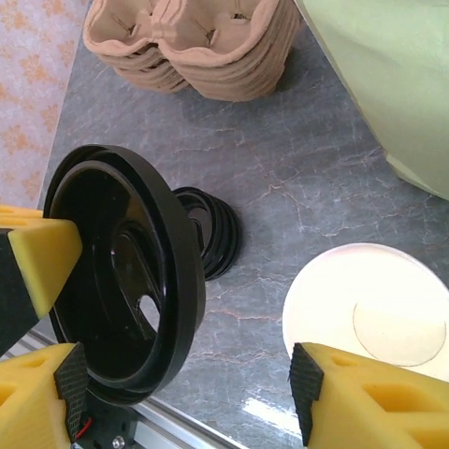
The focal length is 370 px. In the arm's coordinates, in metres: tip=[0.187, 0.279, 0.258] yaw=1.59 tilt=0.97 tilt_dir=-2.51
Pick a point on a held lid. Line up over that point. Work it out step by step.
Held lid: pixel (126, 318)
Where the gripper would land: (392, 338)
Gap right in the picture ≈ -0.058 m
Gap up in the picture ≈ 0.012 m
Picture right, in the arm's axes = (cos(yaw), sin(yaw)) = (cos(1.59), sin(1.59)) = (-0.019, 1.000)
Picture up, in the arm's axes = (-sin(yaw), cos(yaw)) = (-1.000, -0.019)
Move = gap right × picture right + gap up × picture up = -0.058 × (-0.019, 1.000) + 0.012 × (-1.000, -0.019) = (-0.011, -0.058) m
Target = tip + move = (0.187, 0.279) + (-0.011, -0.058) = (0.176, 0.221) m
Distance to move = √((-0.011)² + (-0.058)²) = 0.059 m
Lined up before moving (within 0.02 m)? 0.059 ≥ 0.02, so no
